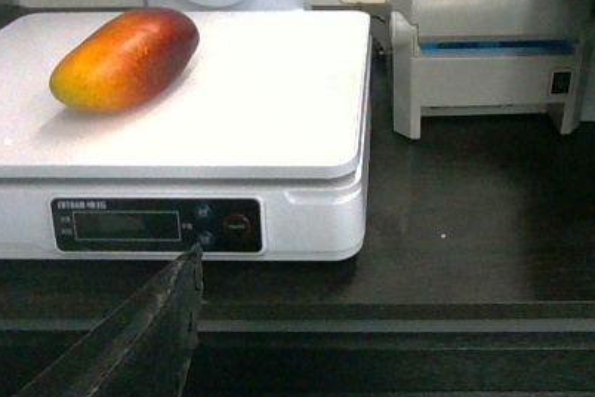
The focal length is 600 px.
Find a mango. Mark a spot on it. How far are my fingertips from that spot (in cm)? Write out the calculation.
Where the fingertips would meet: pixel (434, 268), depth: about 10.1 cm
Mango: pixel (122, 59), depth: about 39.4 cm
Ahead = object depth - fingertip depth = 39.4 - 10.1 = 29.3 cm
Right of the fingertips: about -18.0 cm
Down from the fingertips: about -7.1 cm
Total distance = sqrt(ahead^2 + right^2 + down^2) = sqrt(29.3^2 + (-18.0)^2 + (-7.1)^2) = 35.1 cm
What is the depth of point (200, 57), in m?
0.505
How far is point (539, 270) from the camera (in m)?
0.408
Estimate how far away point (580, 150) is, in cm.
54.1
